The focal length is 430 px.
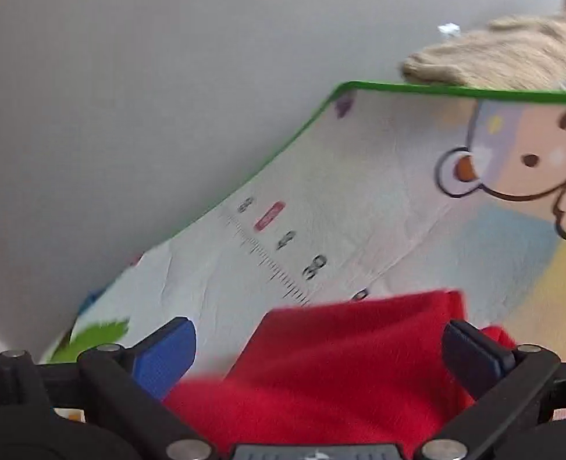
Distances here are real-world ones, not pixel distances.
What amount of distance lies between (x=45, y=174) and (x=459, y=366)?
1043 millimetres

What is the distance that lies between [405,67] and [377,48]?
0.156m

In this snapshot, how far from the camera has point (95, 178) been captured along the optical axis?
36.62 inches

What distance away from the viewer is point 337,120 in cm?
66.4

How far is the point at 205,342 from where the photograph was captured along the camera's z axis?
19.87 inches

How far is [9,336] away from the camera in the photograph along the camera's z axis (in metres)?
1.336

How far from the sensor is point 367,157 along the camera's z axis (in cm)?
56.0

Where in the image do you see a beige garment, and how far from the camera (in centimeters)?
[544, 39], 43.9 centimeters

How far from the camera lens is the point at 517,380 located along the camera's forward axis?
75mm

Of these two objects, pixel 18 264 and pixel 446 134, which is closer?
pixel 446 134

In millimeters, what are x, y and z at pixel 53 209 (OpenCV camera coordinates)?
(-584, -49, 990)

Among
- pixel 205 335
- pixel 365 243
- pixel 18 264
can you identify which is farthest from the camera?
pixel 18 264

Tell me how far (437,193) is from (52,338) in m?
1.351

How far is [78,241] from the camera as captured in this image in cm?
104.0

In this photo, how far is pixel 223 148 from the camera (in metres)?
0.861

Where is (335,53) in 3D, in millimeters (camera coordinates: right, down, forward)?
(91, -318, 731)

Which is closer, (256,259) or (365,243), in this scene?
(365,243)

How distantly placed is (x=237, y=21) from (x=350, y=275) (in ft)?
1.737
